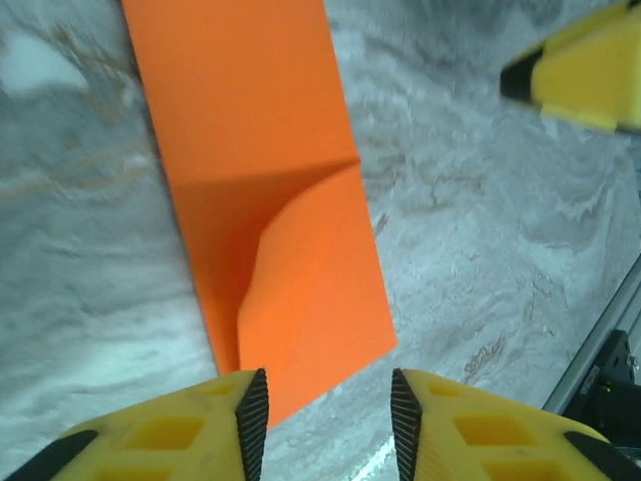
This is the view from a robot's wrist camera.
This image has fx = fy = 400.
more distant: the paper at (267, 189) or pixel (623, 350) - pixel (623, 350)
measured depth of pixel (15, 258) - 113 mm
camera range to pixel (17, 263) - 114 mm
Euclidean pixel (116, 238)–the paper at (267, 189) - 60 mm
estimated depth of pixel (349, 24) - 198 mm
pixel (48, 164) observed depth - 119 mm
